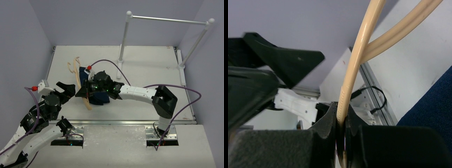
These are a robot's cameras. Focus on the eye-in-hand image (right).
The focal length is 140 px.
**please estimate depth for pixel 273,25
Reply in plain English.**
16.3 inches from the camera.

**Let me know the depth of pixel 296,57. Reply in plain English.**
Estimated at 7.2 inches.

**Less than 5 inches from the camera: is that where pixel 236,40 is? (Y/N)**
N.

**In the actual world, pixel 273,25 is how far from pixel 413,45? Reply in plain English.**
It's about 15.7 inches.

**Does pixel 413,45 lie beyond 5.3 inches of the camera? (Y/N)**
Y.

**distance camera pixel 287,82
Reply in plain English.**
7.9 inches from the camera.

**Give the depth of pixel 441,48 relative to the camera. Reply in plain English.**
Maybe 11.0 inches.

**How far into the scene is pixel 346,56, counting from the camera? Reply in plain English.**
That's 21.3 inches.

